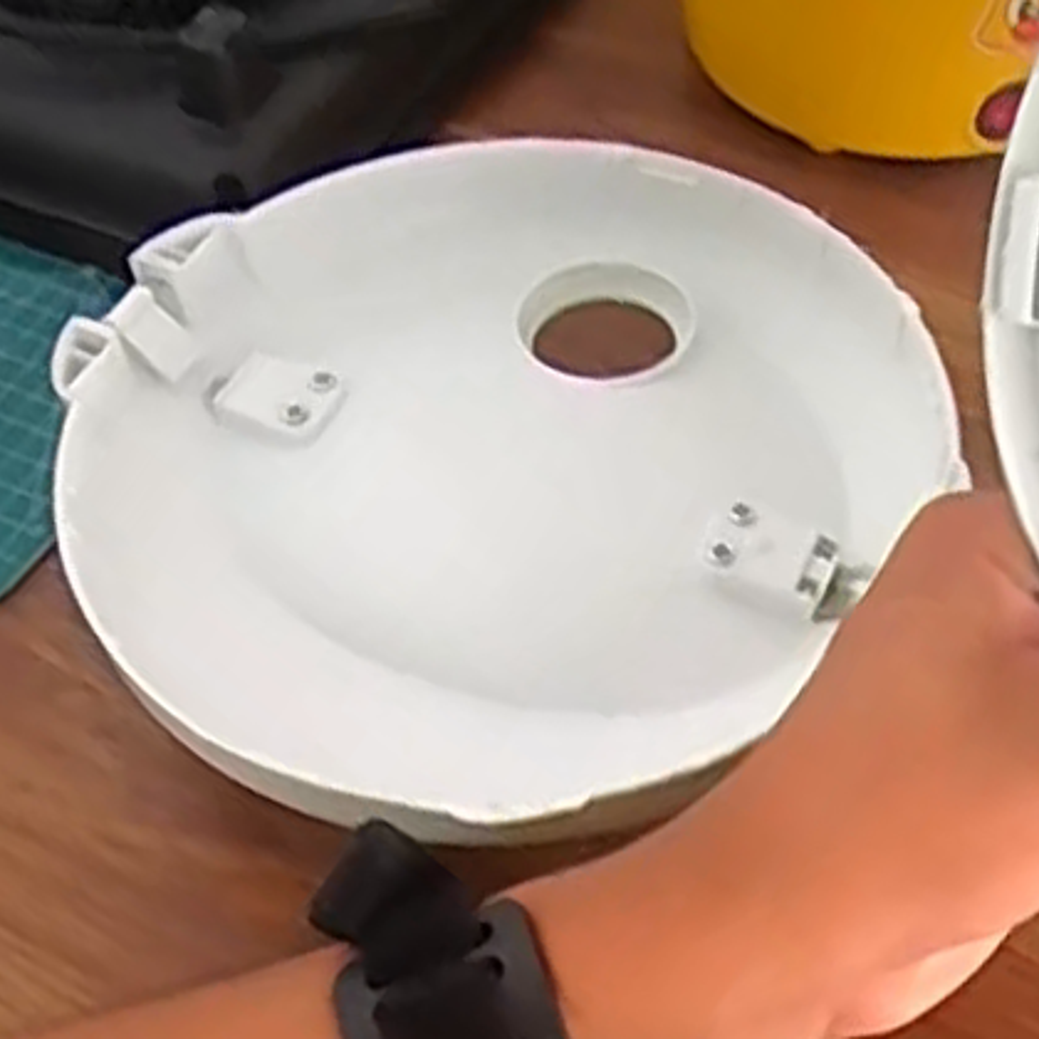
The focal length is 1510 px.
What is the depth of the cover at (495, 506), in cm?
37.7
